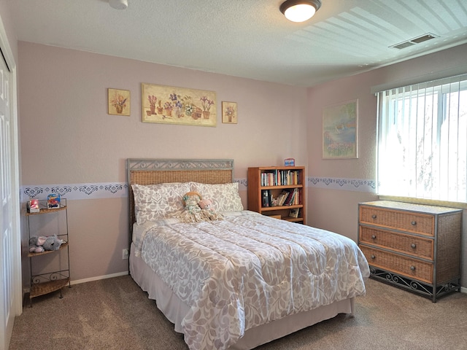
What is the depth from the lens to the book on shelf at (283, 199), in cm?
442.2
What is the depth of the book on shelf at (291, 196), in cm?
443.0
